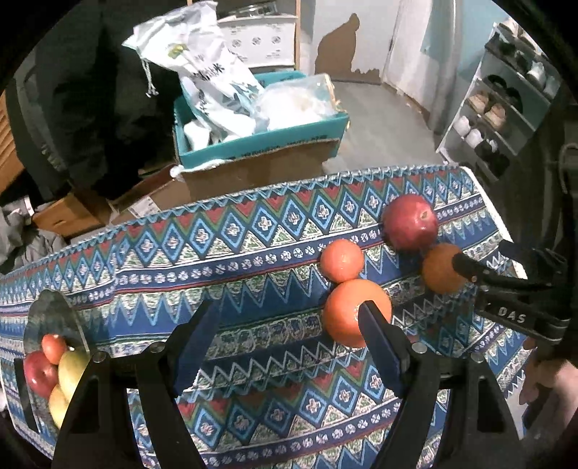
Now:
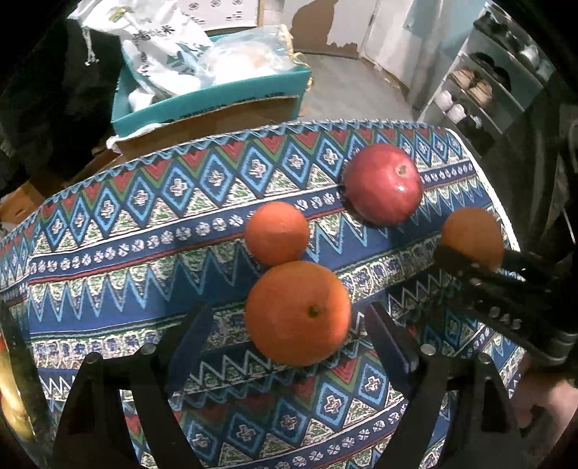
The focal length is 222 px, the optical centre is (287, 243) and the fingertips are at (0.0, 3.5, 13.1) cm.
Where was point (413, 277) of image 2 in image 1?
[431, 290]
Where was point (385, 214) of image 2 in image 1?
[412, 246]
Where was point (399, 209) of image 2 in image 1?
[421, 243]
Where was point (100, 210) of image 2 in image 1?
[195, 236]
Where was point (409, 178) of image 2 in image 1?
[429, 220]
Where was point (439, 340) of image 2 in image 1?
[451, 338]
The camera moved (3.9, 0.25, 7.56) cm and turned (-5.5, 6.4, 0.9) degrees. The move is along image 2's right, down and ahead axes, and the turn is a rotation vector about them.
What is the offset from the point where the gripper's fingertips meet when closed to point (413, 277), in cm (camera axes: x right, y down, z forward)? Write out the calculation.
Same point in image 1: (431, 290)
Lens distortion: too large to triangulate
Estimated depth ~ 18.5 cm
Right of the camera ~ 11.9 cm
Down from the camera ~ 3.2 cm
Offset = (right, down, depth) - fingertips = (11.9, 3.2, 18.5) - (0.0, 3.5, 13.1) = (11.9, -0.3, 5.4) cm
Between the fingers? no
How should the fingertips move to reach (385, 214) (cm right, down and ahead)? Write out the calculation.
Same point in image 1: (412, 246)
Lens distortion: too large to triangulate
Estimated depth ~ 16.3 cm
Right of the camera ~ 7.8 cm
Down from the camera ~ -2.2 cm
Offset = (right, down, depth) - fingertips = (7.8, -2.2, 16.3) - (0.0, 3.5, 13.1) = (7.8, -5.7, 3.2) cm
Between the fingers? no
